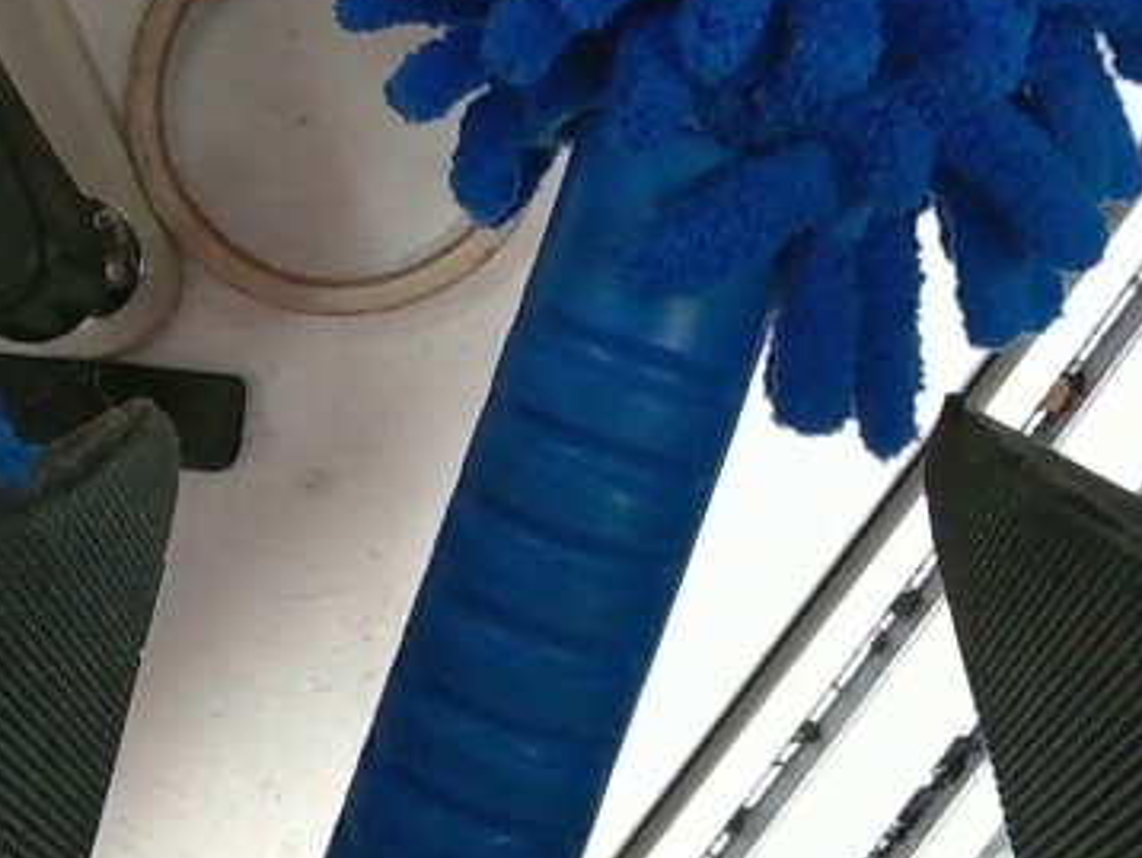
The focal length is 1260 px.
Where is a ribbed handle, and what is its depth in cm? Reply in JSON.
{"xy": [547, 572], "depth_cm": 11.1}
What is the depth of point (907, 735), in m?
0.28
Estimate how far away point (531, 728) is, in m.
0.11
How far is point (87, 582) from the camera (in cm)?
12.3
